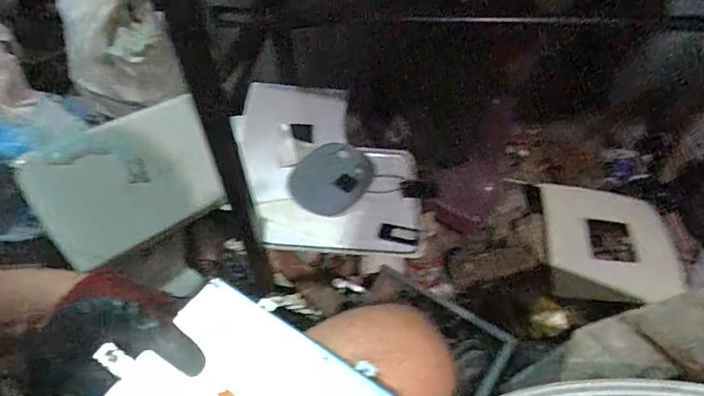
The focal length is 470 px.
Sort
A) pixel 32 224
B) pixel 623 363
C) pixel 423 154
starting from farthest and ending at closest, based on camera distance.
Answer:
1. pixel 423 154
2. pixel 32 224
3. pixel 623 363

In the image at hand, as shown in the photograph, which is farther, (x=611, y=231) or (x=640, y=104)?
(x=640, y=104)

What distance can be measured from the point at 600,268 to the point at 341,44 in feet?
2.17

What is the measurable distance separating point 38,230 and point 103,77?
36.4 cm

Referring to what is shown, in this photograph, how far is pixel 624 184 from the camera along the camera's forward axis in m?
1.13

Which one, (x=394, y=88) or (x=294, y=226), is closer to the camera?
(x=294, y=226)

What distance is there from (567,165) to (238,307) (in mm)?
1052

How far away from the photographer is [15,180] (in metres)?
0.72

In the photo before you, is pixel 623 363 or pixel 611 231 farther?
pixel 611 231

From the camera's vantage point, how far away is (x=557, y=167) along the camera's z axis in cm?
121.5

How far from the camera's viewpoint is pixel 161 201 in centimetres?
82.4

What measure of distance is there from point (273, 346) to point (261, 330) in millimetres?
17

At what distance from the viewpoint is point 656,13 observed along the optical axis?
104.0 centimetres

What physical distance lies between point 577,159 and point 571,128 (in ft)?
0.27

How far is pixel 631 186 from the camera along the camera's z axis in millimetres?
1119

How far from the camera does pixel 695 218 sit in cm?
98.5

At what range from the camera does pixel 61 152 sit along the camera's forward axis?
0.76 metres

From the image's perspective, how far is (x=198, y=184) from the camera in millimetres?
834

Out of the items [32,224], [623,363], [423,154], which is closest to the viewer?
[623,363]

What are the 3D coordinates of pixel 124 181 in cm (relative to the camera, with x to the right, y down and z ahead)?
(-38.2, -2.7, 79.7)

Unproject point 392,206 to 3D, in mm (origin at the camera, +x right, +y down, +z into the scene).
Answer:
(78, 17, 919)

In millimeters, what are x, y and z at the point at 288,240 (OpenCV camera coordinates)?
(-115, 76, 858)

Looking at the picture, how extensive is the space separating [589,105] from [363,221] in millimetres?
705
